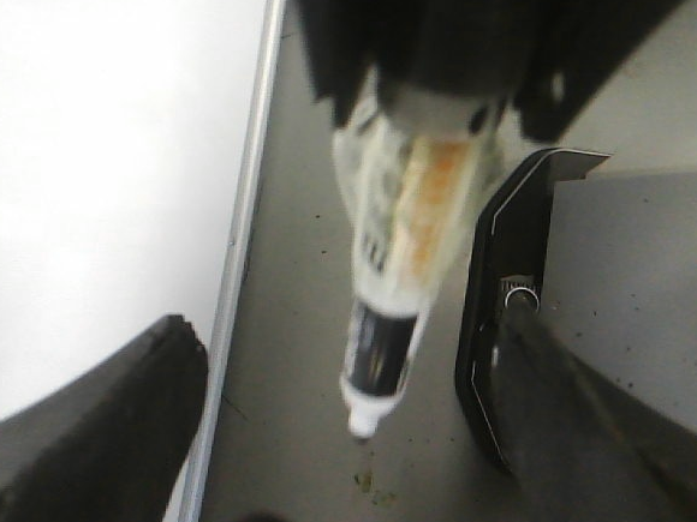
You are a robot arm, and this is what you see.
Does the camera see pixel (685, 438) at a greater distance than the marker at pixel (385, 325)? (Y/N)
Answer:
N
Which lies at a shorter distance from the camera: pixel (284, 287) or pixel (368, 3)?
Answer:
Pixel (368, 3)
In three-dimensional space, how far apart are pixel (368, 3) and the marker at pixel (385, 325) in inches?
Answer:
~2.5 inches
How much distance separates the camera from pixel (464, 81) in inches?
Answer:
~2.6 inches
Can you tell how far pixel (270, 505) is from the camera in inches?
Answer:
~42.1 inches
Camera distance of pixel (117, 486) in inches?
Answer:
~3.4 inches
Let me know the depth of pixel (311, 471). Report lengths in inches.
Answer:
~42.0 inches
